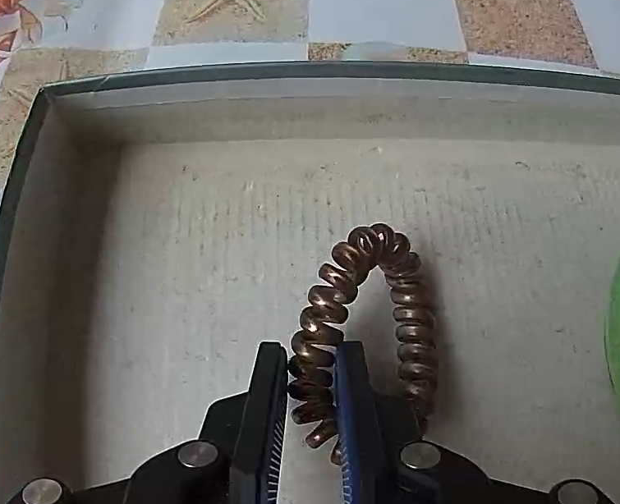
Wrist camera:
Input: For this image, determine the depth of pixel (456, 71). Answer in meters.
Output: 0.140 meters.
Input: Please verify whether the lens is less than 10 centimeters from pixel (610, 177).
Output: Nope.
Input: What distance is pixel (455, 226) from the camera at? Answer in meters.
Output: 0.155 meters.
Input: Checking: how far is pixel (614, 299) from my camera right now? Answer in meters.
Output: 0.129 meters.
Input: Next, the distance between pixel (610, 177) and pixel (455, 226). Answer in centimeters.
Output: 6.9 centimeters.
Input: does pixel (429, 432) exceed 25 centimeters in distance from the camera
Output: Nope.
